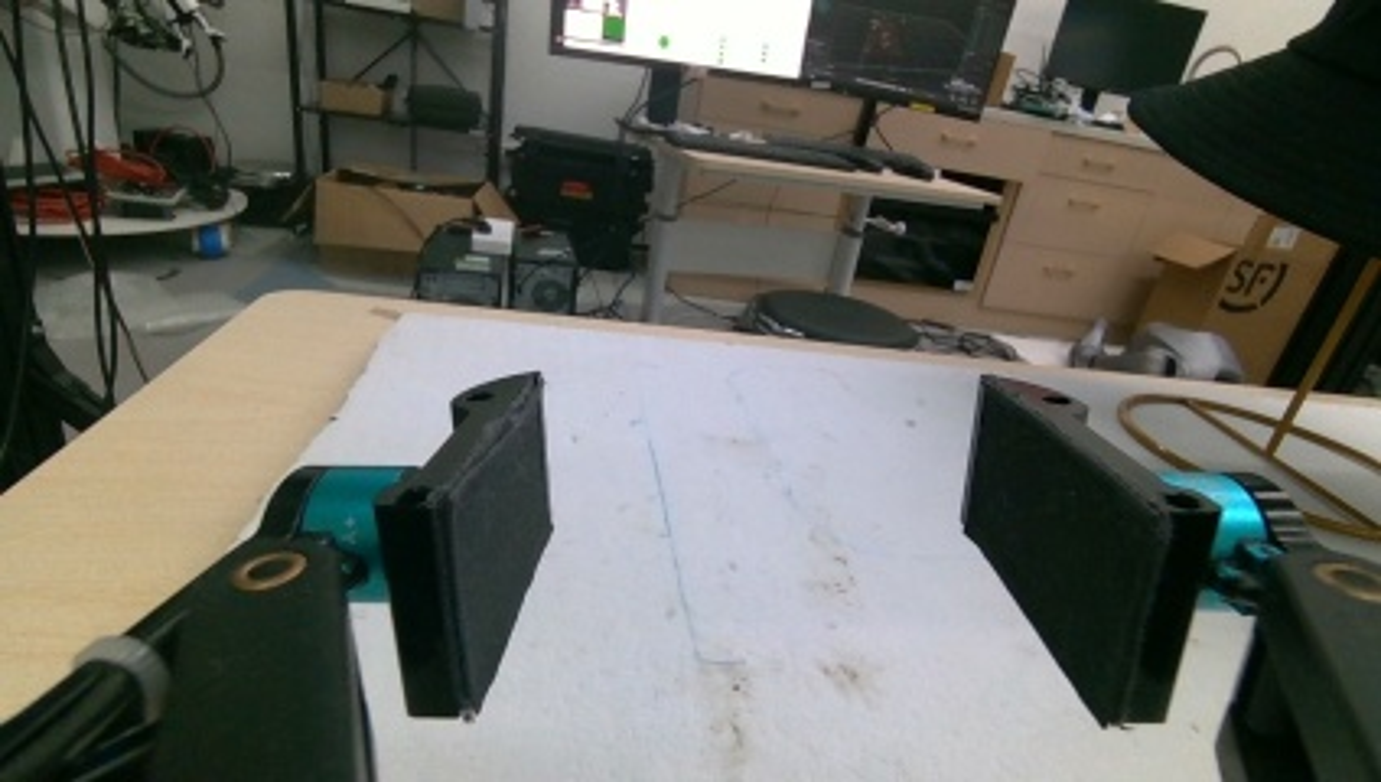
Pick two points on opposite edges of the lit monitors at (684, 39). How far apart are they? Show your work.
True size ~ 60.0 cm
Edges: (555, 39), (806, 39)
Apparent size = 806 - 555 = 251 px
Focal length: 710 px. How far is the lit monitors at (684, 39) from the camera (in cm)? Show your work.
Depth = focal length * true size / apparent size = 710 * 60.0 / 251 = 169.7 cm
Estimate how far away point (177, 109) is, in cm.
262.4
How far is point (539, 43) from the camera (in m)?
2.81
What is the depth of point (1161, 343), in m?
2.42
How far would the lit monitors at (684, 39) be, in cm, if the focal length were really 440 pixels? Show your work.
Depth = focal length * true size / apparent size = 440 * 60.0 / 251 = 105.2 cm
